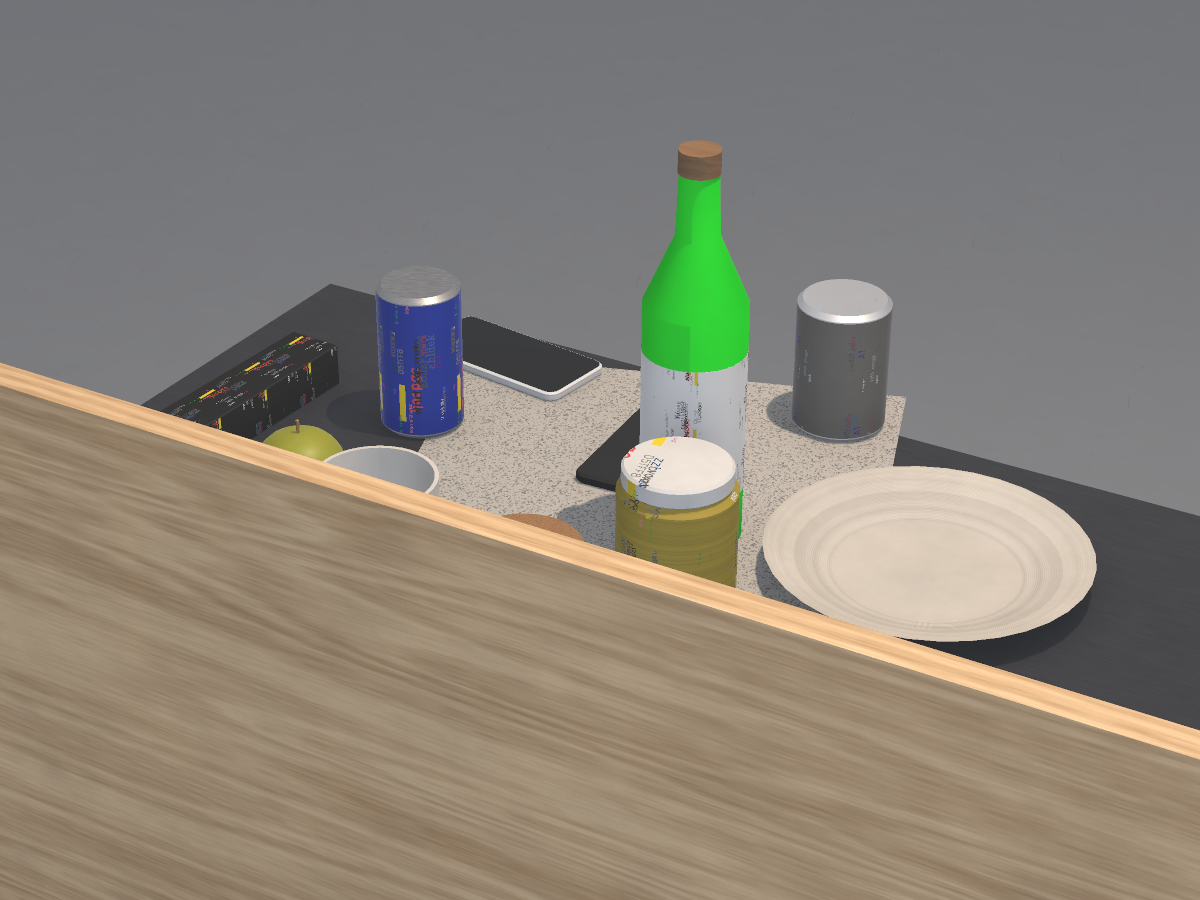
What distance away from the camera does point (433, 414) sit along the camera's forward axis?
189.1 centimetres

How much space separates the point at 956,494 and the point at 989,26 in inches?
118.62

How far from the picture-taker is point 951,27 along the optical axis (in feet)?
15.253

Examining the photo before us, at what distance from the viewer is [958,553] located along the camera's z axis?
1.751m

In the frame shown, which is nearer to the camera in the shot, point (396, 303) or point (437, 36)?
point (396, 303)

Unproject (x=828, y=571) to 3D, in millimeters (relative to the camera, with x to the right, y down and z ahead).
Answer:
(163, 87, 1727)

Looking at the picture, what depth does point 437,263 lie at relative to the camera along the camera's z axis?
3.711 m

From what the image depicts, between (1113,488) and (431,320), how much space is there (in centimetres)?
150.8

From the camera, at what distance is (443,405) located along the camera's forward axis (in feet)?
6.207

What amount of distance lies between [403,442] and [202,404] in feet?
0.519

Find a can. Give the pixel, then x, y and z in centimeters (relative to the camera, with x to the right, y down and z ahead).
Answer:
[841,359], at (18.6, -7.0, 186.2)

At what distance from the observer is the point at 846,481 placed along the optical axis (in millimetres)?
1809

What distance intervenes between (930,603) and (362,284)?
206.9cm

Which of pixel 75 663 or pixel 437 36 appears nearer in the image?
pixel 75 663

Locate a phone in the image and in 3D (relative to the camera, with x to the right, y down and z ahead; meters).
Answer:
(523, 361), at (-0.063, -0.073, 2.001)

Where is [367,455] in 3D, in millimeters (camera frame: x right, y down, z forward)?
(-164, 4, 1709)

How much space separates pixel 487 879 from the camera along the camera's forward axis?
127.5cm

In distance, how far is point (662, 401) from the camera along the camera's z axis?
170.0cm

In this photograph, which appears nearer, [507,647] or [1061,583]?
[507,647]
